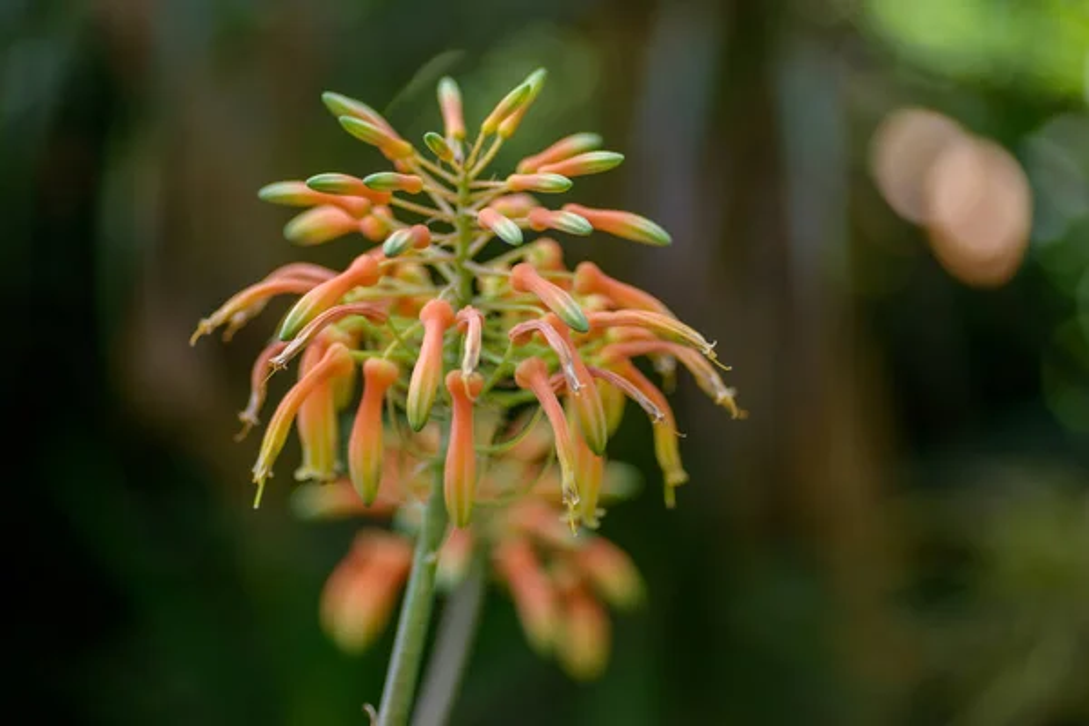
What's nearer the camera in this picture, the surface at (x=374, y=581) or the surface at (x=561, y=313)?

the surface at (x=561, y=313)

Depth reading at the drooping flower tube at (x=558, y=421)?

approx. 32.3 cm

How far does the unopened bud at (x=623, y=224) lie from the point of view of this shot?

approx. 35.7 cm

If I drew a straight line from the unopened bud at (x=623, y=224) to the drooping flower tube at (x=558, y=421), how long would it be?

approx. 5.6 cm

